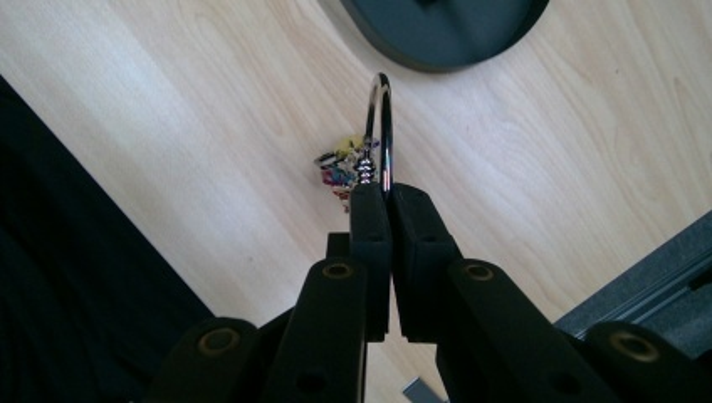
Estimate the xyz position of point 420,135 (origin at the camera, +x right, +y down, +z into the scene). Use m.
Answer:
(0.052, -0.053, 0.292)

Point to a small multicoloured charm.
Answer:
(341, 168)

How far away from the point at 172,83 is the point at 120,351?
22.4 cm

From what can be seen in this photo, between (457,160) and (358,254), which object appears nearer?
(358,254)

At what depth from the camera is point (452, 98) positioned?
29.0 centimetres

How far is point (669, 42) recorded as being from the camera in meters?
0.297

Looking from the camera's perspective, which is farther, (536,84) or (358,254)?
(536,84)

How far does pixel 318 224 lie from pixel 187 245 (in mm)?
106

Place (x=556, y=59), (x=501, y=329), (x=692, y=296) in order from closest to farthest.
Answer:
(x=501, y=329), (x=556, y=59), (x=692, y=296)

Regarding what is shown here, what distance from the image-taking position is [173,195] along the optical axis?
0.284 metres

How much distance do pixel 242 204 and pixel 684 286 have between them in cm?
133.0

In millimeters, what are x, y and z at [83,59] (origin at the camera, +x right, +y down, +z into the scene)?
(-198, -103, 264)

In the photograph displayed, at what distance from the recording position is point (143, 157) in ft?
0.911

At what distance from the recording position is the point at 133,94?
270 millimetres

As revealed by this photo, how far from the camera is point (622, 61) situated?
0.296m

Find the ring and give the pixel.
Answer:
[383, 126]

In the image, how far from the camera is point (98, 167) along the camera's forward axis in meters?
0.276

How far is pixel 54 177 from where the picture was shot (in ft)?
0.903

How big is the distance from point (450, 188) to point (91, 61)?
0.289 m
